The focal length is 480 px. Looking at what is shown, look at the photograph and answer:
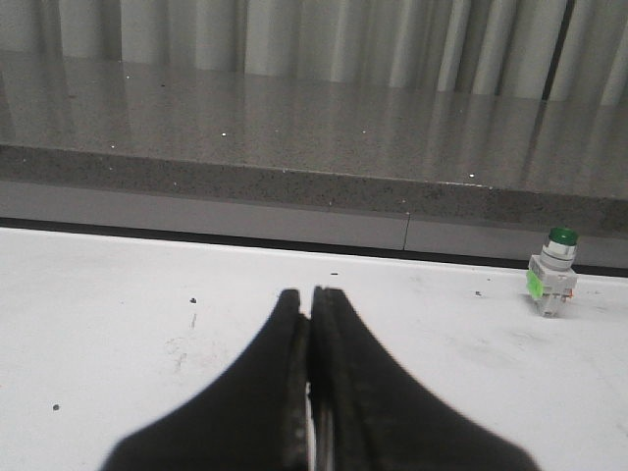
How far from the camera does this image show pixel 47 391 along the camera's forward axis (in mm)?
328

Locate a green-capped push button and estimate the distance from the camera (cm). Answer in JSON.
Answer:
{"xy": [552, 271], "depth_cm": 44.2}

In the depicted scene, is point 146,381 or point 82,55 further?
point 82,55

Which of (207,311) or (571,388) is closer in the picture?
(571,388)

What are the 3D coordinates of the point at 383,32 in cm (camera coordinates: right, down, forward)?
(15.2, -40.2, 107.6)

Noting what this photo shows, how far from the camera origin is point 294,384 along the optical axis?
81mm

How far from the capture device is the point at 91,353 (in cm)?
36.5

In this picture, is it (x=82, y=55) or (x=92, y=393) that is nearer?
(x=92, y=393)

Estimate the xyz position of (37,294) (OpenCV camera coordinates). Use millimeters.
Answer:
(-244, 71, 427)

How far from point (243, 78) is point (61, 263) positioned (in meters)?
0.645

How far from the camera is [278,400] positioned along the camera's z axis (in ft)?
0.231

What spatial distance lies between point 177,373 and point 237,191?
216 millimetres

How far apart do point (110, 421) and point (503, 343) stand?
0.313 m

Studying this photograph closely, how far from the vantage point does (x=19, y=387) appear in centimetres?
33.0

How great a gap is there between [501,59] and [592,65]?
20.0 centimetres

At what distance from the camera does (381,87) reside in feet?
3.499

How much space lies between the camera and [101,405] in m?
0.321

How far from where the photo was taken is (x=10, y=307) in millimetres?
408
